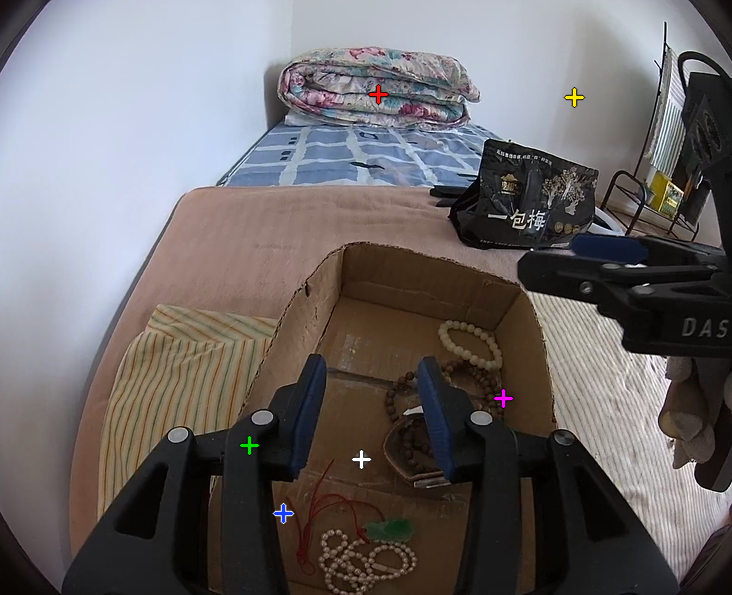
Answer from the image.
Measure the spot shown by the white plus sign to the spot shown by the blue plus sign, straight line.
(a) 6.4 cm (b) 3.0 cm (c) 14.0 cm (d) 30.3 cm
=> a
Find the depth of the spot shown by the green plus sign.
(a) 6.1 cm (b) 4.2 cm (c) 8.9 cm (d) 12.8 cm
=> a
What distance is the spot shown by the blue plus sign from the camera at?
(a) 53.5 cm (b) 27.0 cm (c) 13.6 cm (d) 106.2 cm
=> c
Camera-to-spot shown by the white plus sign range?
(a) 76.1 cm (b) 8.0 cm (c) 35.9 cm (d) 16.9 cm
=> d
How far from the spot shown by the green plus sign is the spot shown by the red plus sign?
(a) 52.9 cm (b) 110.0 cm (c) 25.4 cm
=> b
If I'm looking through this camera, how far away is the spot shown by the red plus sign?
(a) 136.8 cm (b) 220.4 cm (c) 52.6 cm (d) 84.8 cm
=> d
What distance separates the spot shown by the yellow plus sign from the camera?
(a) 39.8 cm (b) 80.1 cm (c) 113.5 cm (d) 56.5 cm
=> c
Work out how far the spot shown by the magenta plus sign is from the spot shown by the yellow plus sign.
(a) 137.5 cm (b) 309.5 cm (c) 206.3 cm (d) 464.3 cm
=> c
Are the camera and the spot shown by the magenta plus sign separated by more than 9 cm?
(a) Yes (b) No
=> a
